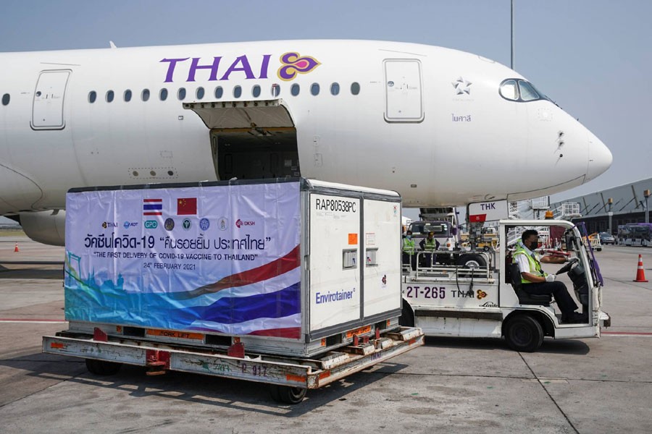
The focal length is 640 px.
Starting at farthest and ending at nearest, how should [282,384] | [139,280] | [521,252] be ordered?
[521,252] → [139,280] → [282,384]

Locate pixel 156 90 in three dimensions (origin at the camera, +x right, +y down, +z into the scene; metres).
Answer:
(-4.10, -3.08, 15.41)

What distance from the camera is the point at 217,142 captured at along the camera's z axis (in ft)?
51.0

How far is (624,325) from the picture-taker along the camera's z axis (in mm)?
11734

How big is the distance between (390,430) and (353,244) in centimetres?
225

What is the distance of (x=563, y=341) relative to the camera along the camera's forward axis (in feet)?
33.8

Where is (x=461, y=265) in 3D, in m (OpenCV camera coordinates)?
(2.65, 0.94, 12.40)

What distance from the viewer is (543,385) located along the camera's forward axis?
7.40 meters

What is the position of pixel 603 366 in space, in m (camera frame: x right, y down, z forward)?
(3.69, 1.99, 8.45)

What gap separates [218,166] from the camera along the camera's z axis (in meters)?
15.9

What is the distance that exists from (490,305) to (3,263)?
26.4 meters

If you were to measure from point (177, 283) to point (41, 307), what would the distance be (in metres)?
8.20

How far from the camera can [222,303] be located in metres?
7.16

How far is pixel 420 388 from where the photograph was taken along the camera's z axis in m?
7.30

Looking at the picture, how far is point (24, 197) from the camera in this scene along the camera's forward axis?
17.5 metres

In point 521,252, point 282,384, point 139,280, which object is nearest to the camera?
point 282,384

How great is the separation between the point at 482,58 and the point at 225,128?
6.31 metres

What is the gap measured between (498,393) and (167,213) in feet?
14.2

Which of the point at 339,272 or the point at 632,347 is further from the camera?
the point at 632,347

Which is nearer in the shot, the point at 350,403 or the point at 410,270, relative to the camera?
the point at 350,403

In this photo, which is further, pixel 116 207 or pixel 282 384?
pixel 116 207

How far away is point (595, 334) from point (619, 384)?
1.71m

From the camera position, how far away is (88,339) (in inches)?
324
